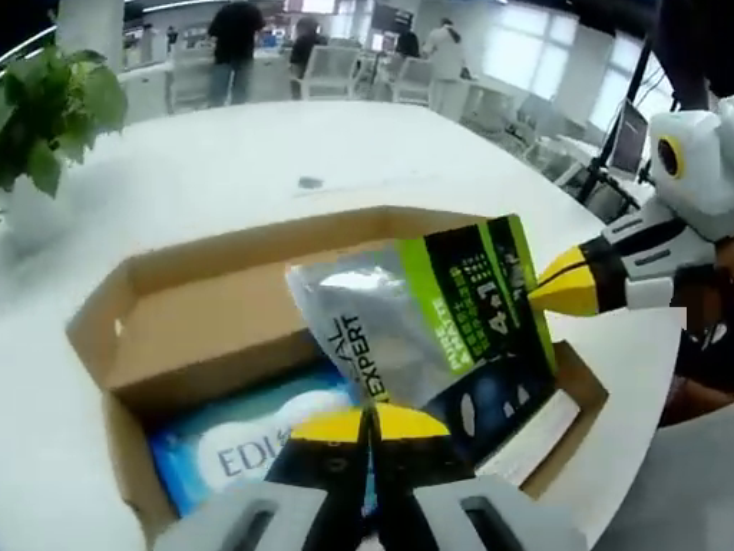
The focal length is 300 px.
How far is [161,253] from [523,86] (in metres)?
5.42

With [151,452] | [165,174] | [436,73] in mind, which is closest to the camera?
[151,452]

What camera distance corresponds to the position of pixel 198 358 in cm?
13.9

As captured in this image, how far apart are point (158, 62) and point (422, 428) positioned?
5.48m

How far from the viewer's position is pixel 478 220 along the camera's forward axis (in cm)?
26.1

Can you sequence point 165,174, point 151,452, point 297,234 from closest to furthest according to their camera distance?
point 151,452 < point 297,234 < point 165,174

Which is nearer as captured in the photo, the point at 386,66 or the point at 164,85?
the point at 164,85

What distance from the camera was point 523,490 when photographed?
0.425 ft

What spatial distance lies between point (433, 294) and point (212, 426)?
0.16m

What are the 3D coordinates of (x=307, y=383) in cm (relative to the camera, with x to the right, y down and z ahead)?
(-3.9, 7.1, 18.9)

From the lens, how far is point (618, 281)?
12.8cm

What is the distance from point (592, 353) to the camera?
0.30m

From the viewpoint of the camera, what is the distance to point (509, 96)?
13.045ft

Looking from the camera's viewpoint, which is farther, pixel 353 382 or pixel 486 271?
pixel 486 271

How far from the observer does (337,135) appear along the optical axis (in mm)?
649

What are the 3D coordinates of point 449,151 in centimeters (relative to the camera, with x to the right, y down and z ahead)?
(21.0, -31.7, 71.1)

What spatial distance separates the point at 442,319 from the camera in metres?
0.15

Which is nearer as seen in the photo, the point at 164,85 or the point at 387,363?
the point at 387,363

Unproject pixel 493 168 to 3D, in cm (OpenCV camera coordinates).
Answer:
(32.1, -27.0, 68.8)

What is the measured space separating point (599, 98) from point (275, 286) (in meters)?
5.09

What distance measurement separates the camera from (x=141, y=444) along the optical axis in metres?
0.12

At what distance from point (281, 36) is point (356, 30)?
36.75 inches

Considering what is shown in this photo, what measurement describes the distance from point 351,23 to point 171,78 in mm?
2291
